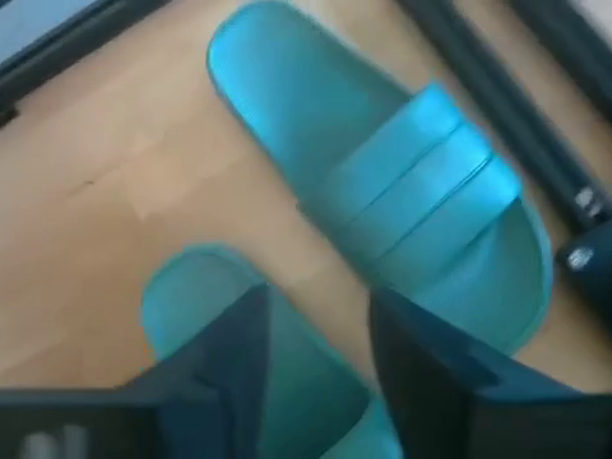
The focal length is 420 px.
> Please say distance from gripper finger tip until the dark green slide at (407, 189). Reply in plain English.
About 11.7 centimeters.
